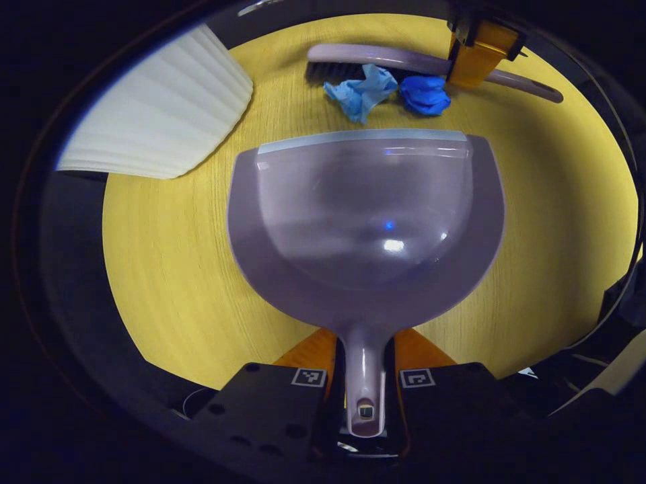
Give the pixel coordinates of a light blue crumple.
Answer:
(362, 91)

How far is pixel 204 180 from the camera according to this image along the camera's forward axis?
19.3 centimetres

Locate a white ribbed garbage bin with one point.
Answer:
(163, 114)

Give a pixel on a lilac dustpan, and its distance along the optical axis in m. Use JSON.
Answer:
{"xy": [365, 222], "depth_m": 0.156}

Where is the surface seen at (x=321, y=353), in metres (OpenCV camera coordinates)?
(-0.003, 0.065, 0.098)

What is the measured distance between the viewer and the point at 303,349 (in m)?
0.10

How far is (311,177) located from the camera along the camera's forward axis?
0.524 feet

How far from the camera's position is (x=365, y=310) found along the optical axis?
0.438 feet

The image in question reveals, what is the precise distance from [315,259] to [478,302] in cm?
15.5

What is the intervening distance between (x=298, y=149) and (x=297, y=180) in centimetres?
2.9

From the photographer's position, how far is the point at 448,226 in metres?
0.14

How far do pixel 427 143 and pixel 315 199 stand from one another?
0.10m

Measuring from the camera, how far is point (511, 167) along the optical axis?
0.14 m

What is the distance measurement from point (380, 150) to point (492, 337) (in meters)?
0.24

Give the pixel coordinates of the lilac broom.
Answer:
(404, 64)

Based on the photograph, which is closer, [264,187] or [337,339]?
[337,339]

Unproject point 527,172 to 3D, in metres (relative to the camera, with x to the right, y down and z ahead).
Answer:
(0.199, -0.084, 0.131)

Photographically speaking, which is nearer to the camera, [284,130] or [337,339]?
[337,339]

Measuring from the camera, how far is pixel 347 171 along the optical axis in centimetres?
15.3

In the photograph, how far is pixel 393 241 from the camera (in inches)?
5.98

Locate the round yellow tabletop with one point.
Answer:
(163, 269)
